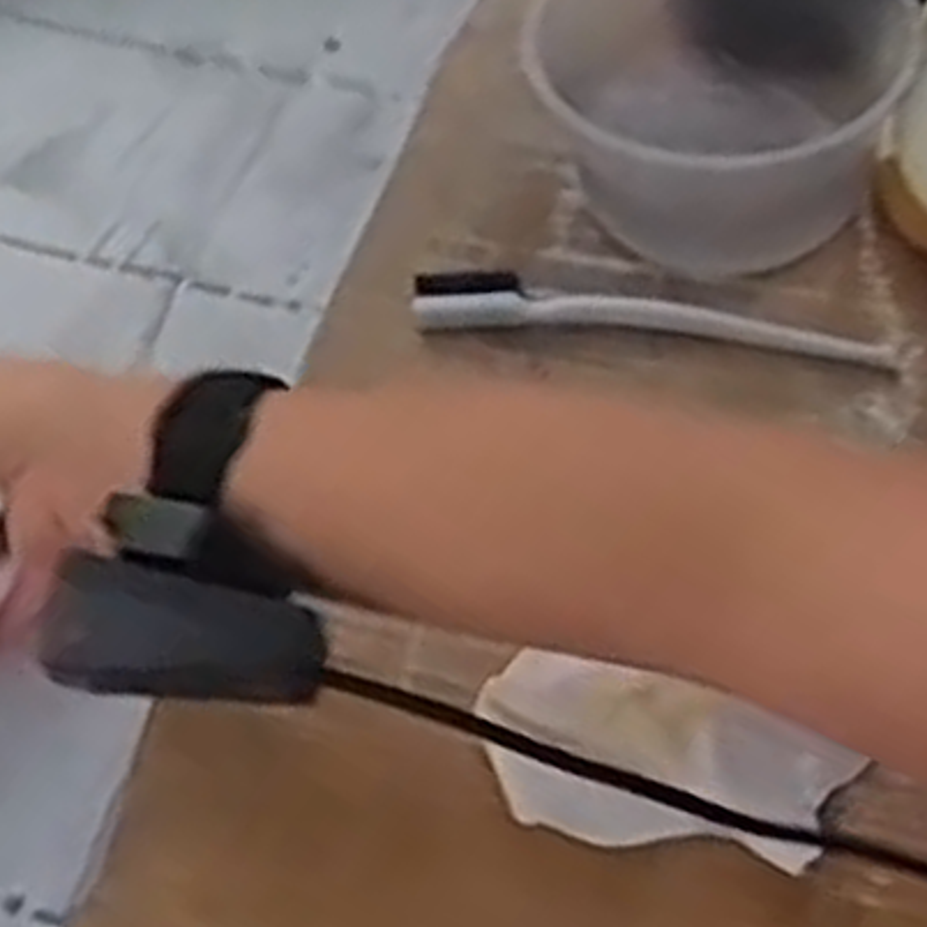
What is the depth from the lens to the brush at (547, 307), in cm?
64.1
